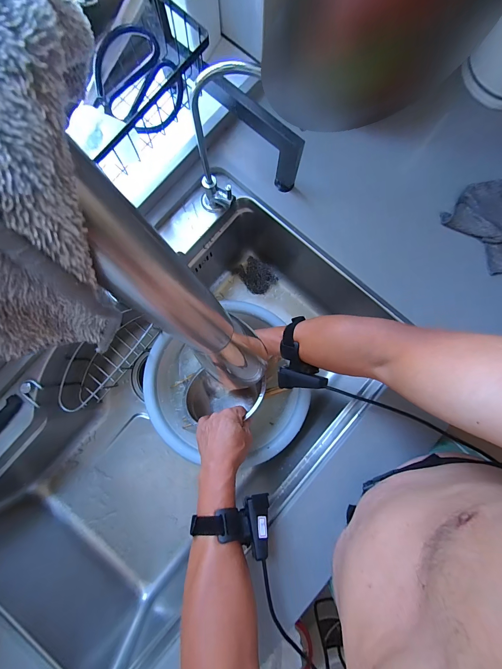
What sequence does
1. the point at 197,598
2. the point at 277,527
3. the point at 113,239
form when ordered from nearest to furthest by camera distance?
the point at 113,239
the point at 197,598
the point at 277,527

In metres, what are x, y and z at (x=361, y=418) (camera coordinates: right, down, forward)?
(0.179, 0.136, 0.470)

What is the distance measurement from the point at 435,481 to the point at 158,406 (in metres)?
0.458

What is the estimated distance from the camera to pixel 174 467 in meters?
0.653

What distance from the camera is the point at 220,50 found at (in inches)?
19.95

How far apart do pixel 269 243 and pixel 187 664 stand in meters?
0.660

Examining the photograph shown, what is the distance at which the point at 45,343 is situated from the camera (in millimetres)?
135

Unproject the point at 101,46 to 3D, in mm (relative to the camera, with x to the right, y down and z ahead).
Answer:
(-178, -342, 346)

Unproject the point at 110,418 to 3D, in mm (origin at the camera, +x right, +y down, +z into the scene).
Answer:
(-320, 192, 664)

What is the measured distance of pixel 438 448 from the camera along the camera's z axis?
44.9 centimetres

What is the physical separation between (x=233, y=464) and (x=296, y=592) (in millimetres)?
220

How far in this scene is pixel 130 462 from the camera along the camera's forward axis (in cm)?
66.6

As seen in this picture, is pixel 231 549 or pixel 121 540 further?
pixel 121 540

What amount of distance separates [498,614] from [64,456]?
2.476ft

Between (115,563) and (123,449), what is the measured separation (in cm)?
23.6

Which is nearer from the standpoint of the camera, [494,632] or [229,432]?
[494,632]

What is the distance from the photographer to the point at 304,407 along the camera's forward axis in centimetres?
55.2

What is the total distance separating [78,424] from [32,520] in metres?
0.197

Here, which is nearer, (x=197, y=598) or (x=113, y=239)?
(x=113, y=239)

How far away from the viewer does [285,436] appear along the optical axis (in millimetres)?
550

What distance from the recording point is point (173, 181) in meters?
0.472

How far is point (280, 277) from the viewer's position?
690 mm

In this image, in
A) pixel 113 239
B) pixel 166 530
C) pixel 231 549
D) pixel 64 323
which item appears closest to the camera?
pixel 113 239
